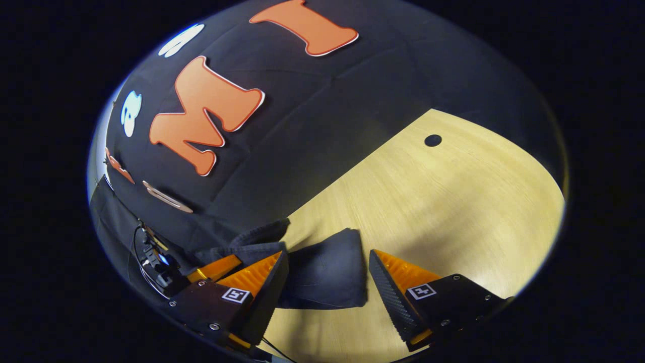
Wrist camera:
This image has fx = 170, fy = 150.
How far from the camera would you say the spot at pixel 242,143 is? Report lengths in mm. Approx. 404 mm
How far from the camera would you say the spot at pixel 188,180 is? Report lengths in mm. Approx. 429 mm
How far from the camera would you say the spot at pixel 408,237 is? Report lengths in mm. Approx. 286 mm
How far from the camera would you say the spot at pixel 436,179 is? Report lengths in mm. Approx. 309 mm
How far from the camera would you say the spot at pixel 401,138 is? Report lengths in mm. Approx. 465 mm
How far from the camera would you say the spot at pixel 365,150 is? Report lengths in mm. Approx. 517 mm
